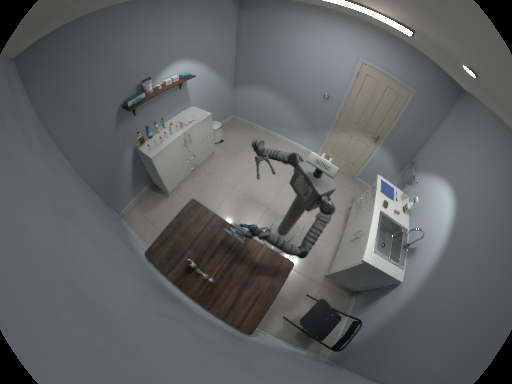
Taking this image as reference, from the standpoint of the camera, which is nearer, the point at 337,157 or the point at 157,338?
the point at 157,338

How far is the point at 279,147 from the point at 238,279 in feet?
8.527

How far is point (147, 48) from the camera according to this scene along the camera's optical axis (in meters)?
1.194

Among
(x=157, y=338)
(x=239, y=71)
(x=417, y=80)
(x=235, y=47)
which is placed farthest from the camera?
(x=239, y=71)

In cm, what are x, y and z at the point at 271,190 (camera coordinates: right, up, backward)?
(24.1, 2.3, -271.5)

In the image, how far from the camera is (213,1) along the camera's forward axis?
130.3 centimetres

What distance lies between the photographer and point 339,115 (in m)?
2.371

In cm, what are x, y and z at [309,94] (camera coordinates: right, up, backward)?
(84.9, 154.8, -239.8)

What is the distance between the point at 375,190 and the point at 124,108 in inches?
120.41

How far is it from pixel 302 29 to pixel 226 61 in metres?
1.383

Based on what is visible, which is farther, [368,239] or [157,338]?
[368,239]

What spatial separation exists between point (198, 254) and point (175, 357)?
1115 mm

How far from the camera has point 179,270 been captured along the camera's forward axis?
1268 mm

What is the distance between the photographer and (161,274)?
1230 mm

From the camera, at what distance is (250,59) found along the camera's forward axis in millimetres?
2402

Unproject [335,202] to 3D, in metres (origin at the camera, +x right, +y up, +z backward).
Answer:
(1.329, -0.176, -2.721)

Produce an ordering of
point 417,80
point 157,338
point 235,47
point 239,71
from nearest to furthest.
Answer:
1. point 157,338
2. point 417,80
3. point 235,47
4. point 239,71

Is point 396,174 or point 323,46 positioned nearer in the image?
point 323,46

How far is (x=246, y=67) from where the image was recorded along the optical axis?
256.0 centimetres

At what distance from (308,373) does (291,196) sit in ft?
7.647

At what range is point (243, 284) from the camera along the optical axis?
50.26 inches

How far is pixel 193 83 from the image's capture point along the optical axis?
2.146 m

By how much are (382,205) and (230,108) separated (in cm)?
325.9
